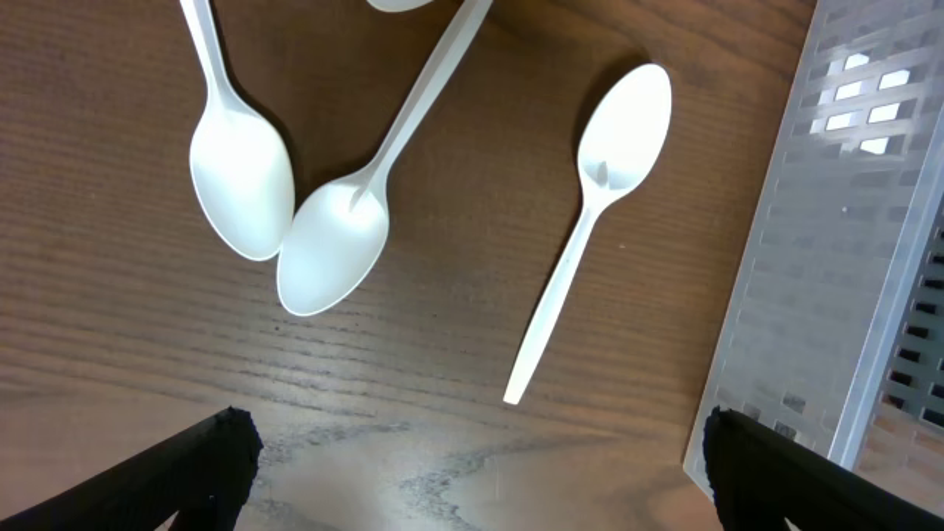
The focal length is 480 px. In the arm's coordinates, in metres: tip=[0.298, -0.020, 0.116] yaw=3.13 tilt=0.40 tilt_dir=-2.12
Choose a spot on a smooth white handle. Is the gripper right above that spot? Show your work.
Smooth white handle: pixel (562, 279)
Going straight down, the gripper lands at: (414, 306)
Offset right in the image ≈ 0.071 m
Offset up in the image ≈ 0.012 m
Image right, in the arm's axes = (cos(yaw), sin(yaw)) = (cos(3.13), sin(3.13)) = (-1.000, 0.012)
Image up, in the arm's axes = (-sin(yaw), cos(yaw)) = (-0.012, -1.000)
Move = offset right × image right + offset up × image up = 0.071 × (-1.000, 0.012) + 0.012 × (-0.012, -1.000) = (-0.071, -0.011) m
Target = tip + move = (0.298, -0.020) + (-0.071, -0.011) = (0.227, -0.031) m
Distance to move = √((-0.071)² + (-0.011)²) = 0.072 m
Lined up (within 0.02 m)? 0.072 ≥ 0.02, so no
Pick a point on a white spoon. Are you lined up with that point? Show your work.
White spoon: pixel (627, 127)
Going straight down, the gripper lands at: (414, 306)
Offset right in the image ≈ 0.096 m
Offset up in the image ≈ 0.083 m
Image right, in the arm's axes = (cos(yaw), sin(yaw)) = (cos(3.13), sin(3.13)) = (-1.000, 0.012)
Image up, in the arm's axes = (-sin(yaw), cos(yaw)) = (-0.012, -1.000)
Move = offset right × image right + offset up × image up = 0.096 × (-1.000, 0.012) + 0.083 × (-0.012, -1.000) = (-0.097, -0.082) m
Target = tip + move = (0.298, -0.020) + (-0.097, -0.082) = (0.201, -0.102) m
Distance to move = √((-0.097)² + (-0.082)²) = 0.127 m
Lined up (within 0.02 m)? 0.127 ≥ 0.02, so no
